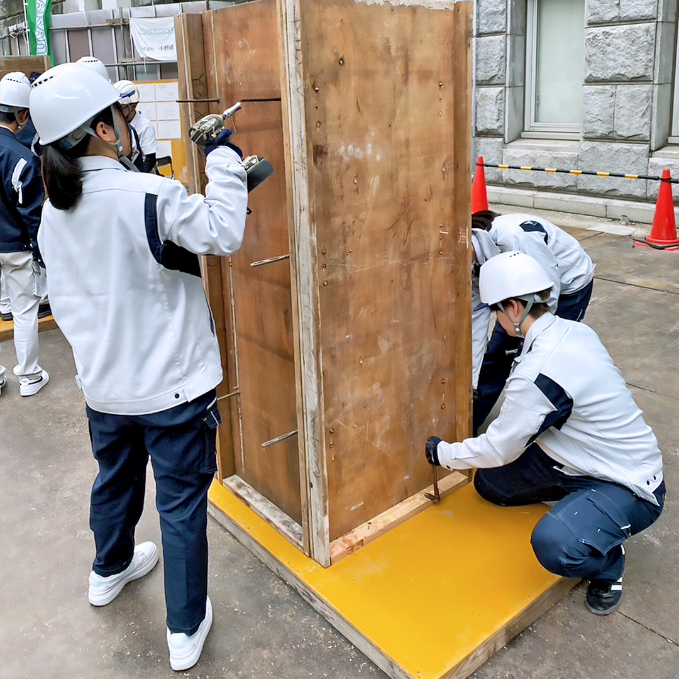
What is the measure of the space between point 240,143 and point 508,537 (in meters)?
1.81

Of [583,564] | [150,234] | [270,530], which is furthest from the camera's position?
[270,530]

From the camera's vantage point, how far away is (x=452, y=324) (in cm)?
299

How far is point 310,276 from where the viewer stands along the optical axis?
2396mm

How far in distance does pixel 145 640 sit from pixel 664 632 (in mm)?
1765

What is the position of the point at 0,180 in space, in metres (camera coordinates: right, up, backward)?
(-2.12, 0.99, -4.54)

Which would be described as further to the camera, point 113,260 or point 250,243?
point 250,243

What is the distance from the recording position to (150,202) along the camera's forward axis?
6.68ft

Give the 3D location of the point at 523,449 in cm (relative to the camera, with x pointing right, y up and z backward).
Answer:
(66, -39, -260)

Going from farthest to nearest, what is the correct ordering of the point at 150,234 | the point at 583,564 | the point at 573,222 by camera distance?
the point at 573,222 → the point at 583,564 → the point at 150,234

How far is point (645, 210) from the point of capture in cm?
795

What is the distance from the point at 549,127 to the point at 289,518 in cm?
767

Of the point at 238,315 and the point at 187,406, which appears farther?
the point at 238,315

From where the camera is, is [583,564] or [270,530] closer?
[583,564]

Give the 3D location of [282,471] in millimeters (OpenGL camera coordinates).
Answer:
(-233, -543, -2980)

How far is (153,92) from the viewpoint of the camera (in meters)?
9.97

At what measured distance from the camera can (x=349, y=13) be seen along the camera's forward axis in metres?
2.31

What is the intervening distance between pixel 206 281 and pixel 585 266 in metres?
1.95

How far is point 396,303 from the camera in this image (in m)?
2.73

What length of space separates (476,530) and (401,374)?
0.69 metres

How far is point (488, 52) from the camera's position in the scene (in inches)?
360

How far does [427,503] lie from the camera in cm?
302

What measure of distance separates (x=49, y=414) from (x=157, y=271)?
2.62 m
